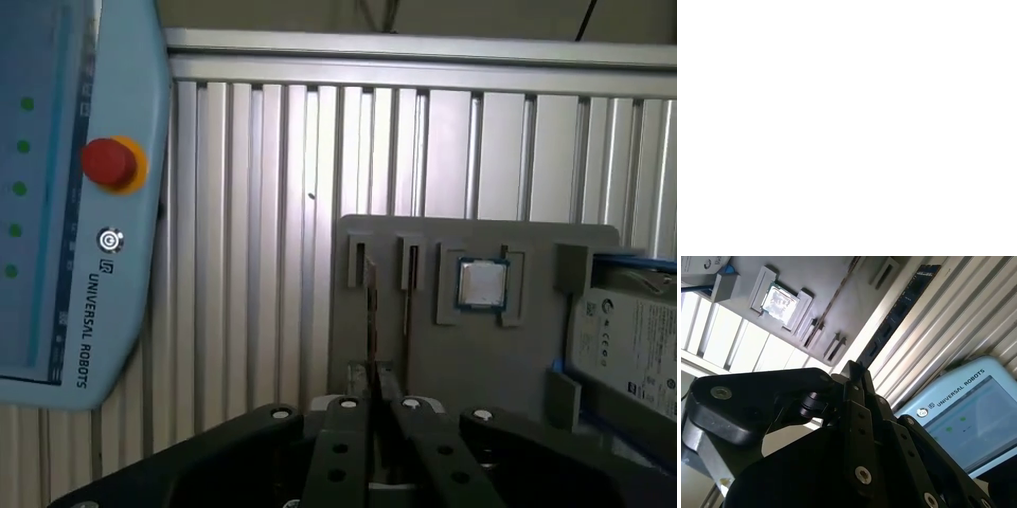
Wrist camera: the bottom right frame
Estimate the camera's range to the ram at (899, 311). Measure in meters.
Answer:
0.143 meters
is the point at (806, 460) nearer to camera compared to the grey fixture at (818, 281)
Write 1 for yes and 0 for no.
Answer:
1
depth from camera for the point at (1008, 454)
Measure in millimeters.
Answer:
366 millimeters
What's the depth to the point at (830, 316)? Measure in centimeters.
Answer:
27.1 centimeters
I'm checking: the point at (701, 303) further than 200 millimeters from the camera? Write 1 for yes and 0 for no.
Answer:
1
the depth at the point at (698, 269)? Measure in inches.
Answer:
7.5 inches
